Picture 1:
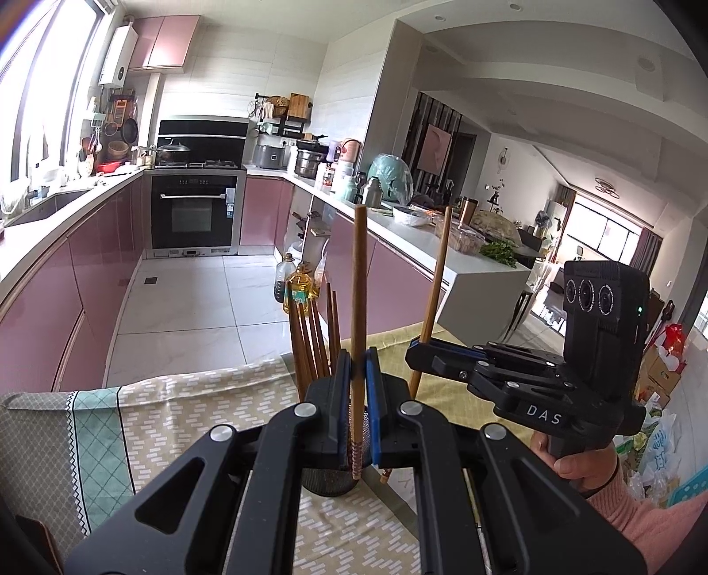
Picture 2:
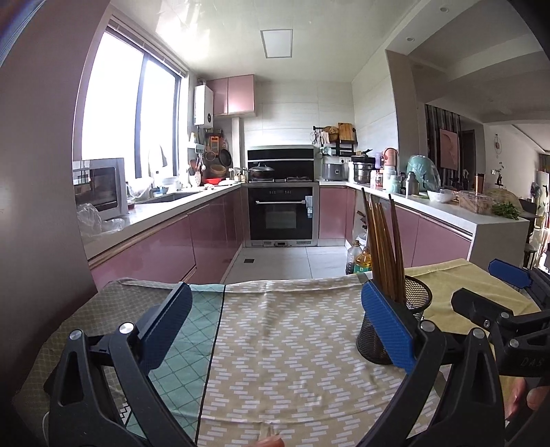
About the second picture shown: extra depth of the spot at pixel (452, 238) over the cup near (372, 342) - 0.4m
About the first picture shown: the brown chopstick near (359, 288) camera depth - 0.1m
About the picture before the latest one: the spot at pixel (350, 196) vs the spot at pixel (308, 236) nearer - The spot at pixel (350, 196)
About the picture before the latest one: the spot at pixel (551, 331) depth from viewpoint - 3.1m
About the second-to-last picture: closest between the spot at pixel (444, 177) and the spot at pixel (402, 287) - The spot at pixel (402, 287)
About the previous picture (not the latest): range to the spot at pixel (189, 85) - 1.7m
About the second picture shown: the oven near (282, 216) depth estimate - 2.5m
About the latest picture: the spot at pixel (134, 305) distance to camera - 0.3m
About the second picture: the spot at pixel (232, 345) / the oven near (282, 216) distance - 2.2m
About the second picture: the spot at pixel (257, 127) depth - 2.7m
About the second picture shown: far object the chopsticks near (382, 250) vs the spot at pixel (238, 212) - The spot at pixel (238, 212)
